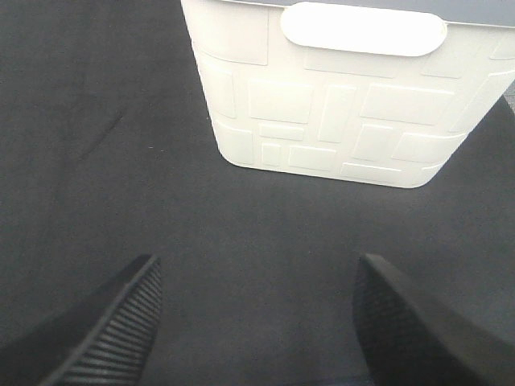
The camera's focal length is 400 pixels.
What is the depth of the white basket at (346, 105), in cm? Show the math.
Physical span ≈ 20.8 cm
Edges: (204, 94), (503, 94)
Span in the image = 503 − 204 = 299 px
Depth = focal length × physical span / span in the image = 400 × 20.8 / 299 = 27.8 cm
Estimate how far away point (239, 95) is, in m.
0.30
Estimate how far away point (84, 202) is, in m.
0.37
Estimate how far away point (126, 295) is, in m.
0.09
